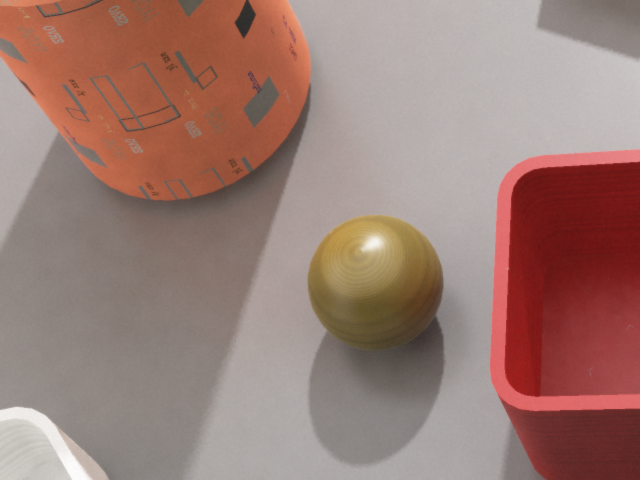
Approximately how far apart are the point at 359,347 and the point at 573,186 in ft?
0.258

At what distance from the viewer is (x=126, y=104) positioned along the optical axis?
0.528m

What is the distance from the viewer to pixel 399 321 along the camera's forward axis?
51.4 centimetres

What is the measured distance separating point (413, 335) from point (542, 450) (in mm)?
58

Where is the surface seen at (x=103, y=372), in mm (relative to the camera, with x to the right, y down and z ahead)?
(-67, 41, 564)

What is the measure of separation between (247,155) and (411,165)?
0.169 ft

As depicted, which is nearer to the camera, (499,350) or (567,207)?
(499,350)

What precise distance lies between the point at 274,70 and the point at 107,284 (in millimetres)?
88

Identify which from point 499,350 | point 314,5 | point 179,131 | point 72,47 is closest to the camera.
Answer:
point 499,350

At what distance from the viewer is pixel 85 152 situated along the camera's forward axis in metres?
0.567

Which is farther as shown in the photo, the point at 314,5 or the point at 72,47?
the point at 314,5

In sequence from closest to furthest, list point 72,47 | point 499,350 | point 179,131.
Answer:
point 499,350
point 72,47
point 179,131

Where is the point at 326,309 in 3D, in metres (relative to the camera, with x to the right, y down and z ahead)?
(0.002, 0.020, 0.518)

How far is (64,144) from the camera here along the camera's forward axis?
0.609 m

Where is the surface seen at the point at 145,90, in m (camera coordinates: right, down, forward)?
(-0.050, -0.043, 0.523)

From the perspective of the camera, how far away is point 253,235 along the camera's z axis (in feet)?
1.877

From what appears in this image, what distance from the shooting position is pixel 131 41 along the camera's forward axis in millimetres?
504

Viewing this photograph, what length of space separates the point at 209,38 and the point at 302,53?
64 mm

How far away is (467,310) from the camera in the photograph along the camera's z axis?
54.0cm

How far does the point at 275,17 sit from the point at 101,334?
4.48 inches

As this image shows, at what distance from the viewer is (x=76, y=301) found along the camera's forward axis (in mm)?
579

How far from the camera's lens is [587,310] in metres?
0.526
